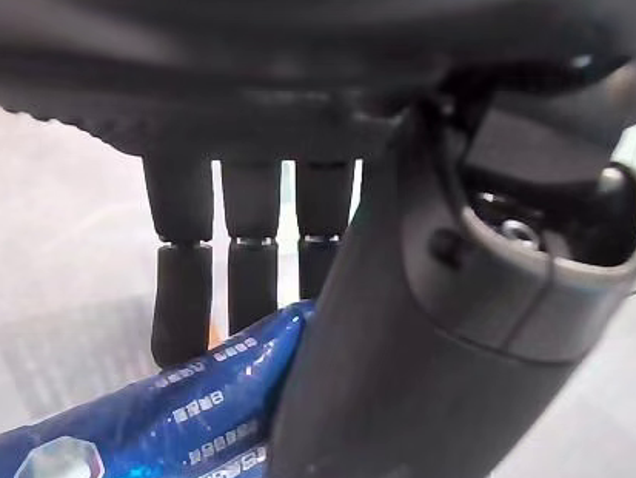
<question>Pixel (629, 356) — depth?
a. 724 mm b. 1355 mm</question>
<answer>a</answer>
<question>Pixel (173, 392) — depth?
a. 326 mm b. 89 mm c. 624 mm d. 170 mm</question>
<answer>b</answer>
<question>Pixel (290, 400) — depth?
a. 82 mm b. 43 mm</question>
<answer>a</answer>
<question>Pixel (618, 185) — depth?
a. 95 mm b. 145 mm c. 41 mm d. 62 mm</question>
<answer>d</answer>
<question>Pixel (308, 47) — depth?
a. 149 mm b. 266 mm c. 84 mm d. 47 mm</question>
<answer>d</answer>
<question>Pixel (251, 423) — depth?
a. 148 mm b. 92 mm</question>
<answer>b</answer>
